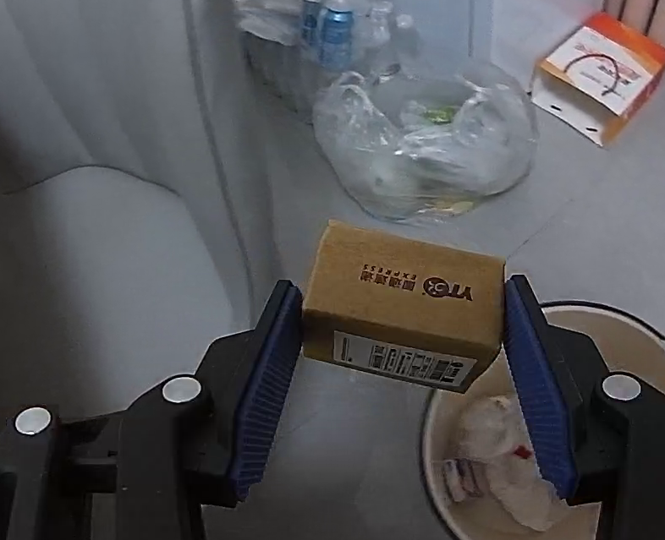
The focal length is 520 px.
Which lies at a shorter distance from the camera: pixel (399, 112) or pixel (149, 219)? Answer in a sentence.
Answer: Pixel (149, 219) is closest.
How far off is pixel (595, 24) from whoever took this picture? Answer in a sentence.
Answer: It's roughly 947 mm from the lens.
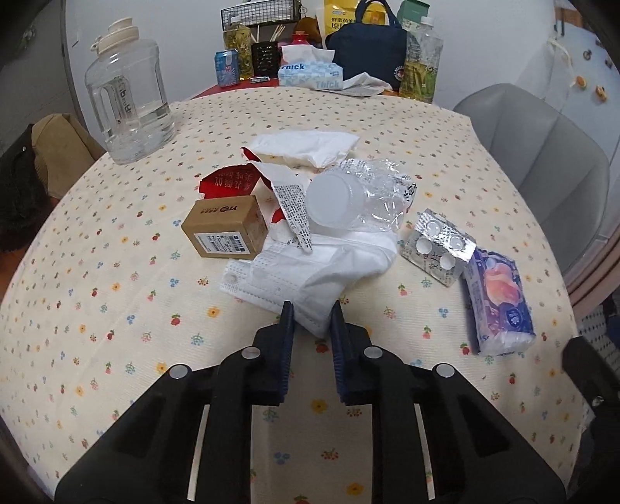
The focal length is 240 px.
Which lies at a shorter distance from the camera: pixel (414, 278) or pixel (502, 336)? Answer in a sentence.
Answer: Pixel (502, 336) is closest.
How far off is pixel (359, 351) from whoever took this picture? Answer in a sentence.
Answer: It's roughly 81 mm from the lens.
